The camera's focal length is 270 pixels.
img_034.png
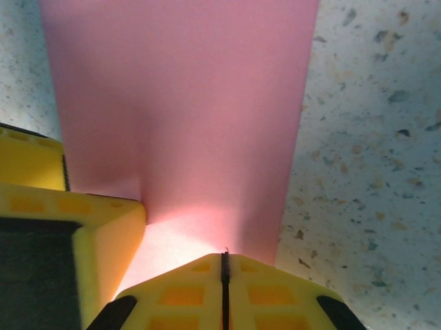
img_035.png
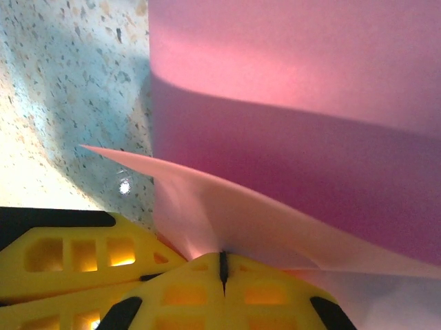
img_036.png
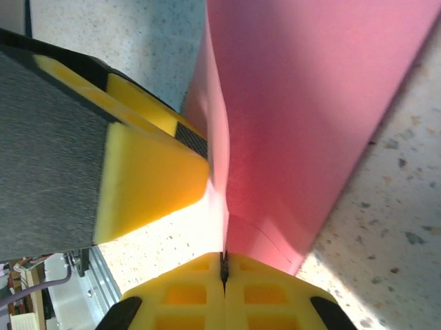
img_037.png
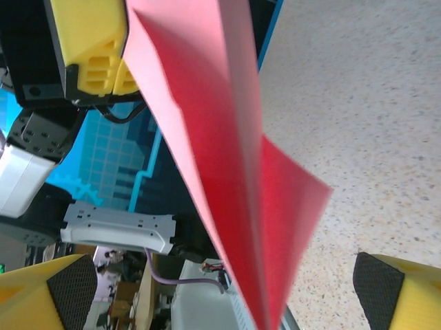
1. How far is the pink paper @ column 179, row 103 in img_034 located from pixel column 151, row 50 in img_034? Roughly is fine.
My estimate is 20 mm.
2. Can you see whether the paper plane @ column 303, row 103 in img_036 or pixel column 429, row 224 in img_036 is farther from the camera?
The paper plane @ column 303, row 103 in img_036 is further.
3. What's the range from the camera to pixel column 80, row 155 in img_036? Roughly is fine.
Roughly 68 mm from the viewpoint.
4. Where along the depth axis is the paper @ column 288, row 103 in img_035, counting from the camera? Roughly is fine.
Maybe 57 mm.
